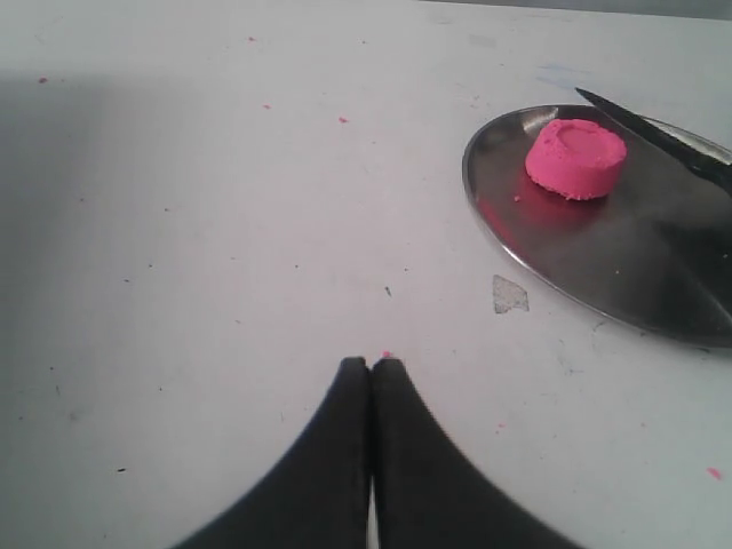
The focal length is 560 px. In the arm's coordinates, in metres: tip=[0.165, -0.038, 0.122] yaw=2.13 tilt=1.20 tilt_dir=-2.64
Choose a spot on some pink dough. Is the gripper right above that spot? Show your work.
Pink dough: pixel (575, 157)
Spot straight below the gripper: below the image
Error right in the image ≈ 0.163 m
Error up in the image ≈ 0.271 m
Image right, in the arm's axes = (cos(yaw), sin(yaw)) = (cos(2.13), sin(2.13)) = (-0.531, 0.848)
Image up, in the arm's axes = (-sin(yaw), cos(yaw)) = (-0.848, -0.531)
Move = error right · image right + error up · image up = 0.163 · (-0.531, 0.848) + 0.271 · (-0.848, -0.531) = (-0.316, -0.006) m
Goal = tip + move = (0.165, -0.038) + (-0.316, -0.006) = (-0.151, -0.044) m
Length of the move = √((-0.316)² + (-0.006)²) = 0.316 m
Lined up (within 0.02 m)? 0.316 ≥ 0.02, so no
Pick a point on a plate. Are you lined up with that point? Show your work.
Plate: pixel (642, 254)
Spot straight below the gripper: below the image
Error right in the image ≈ 0.204 m
Error up in the image ≈ 0.209 m
Image right, in the arm's axes = (cos(yaw), sin(yaw)) = (cos(2.13), sin(2.13)) = (-0.531, 0.848)
Image up, in the arm's axes = (-sin(yaw), cos(yaw)) = (-0.848, -0.531)
Move = error right · image right + error up · image up = 0.204 · (-0.531, 0.848) + 0.209 · (-0.848, -0.531) = (-0.286, 0.062) m
Goal = tip + move = (0.165, -0.038) + (-0.286, 0.062) = (-0.121, 0.024) m
Length of the move = √((-0.286)² + 0.062²) = 0.293 m
Lined up (within 0.02 m)? 0.293 ≥ 0.02, so no
